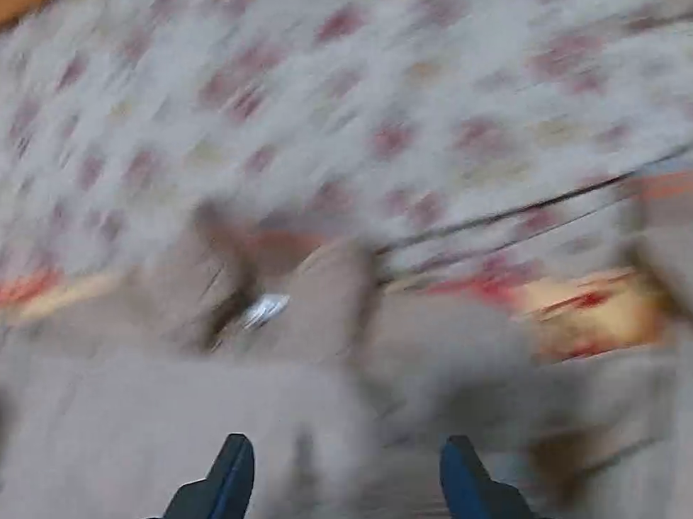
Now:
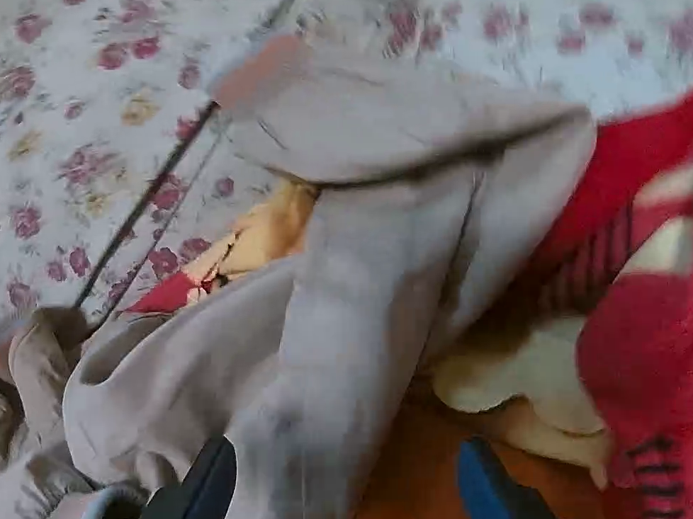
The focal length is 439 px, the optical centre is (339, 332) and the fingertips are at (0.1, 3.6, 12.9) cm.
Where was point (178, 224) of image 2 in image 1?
[532, 244]
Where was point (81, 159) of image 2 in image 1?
[479, 130]
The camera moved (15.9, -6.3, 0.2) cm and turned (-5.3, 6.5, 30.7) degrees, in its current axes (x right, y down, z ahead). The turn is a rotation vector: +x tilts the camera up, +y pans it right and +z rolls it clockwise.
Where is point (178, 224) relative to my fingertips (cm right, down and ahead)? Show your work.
Match in image 1: (532, 244)
Lens distortion: too large to triangulate
Estimated depth ≈ 28.4 cm
Right of the camera ≈ -11.2 cm
Down from the camera ≈ -7.6 cm
From the fingertips = (right, down, depth) − fingertips = (-11.2, -7.6, 28.4) − (0.1, 3.6, 12.9) = (-11.3, -11.2, 15.5) cm
Between the fingers? no
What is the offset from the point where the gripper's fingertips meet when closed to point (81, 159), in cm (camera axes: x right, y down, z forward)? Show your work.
Match in image 1: (479, 130)
Lens distortion: too large to triangulate
Estimated depth ≈ 25.0 cm
Right of the camera ≈ -18.0 cm
Down from the camera ≈ -12.1 cm
From the fingertips = (right, down, depth) − fingertips = (-18.0, -12.1, 25.0) − (0.1, 3.6, 12.9) = (-18.1, -15.7, 12.1) cm
Between the fingers? no
